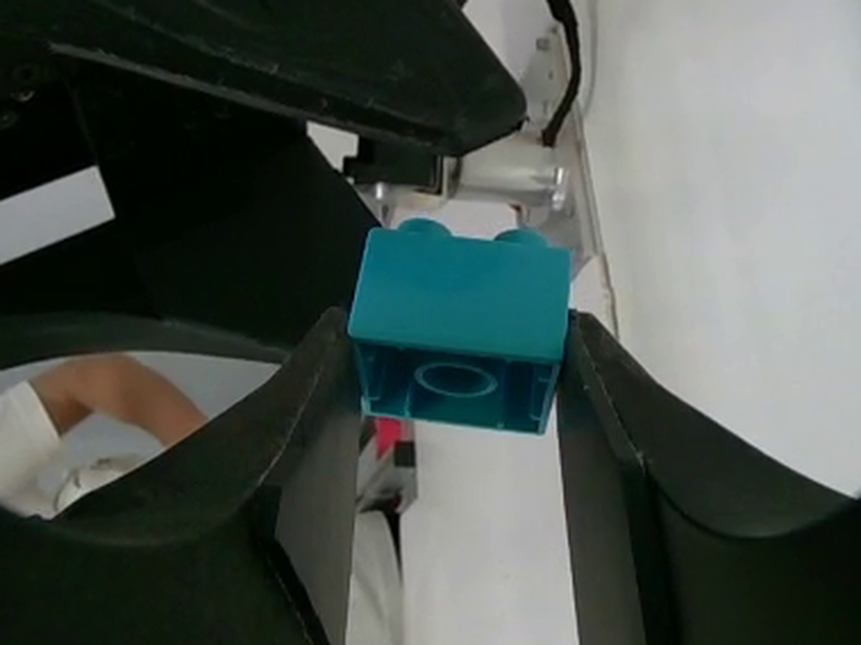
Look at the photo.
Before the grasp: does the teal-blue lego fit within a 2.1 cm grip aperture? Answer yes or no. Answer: no
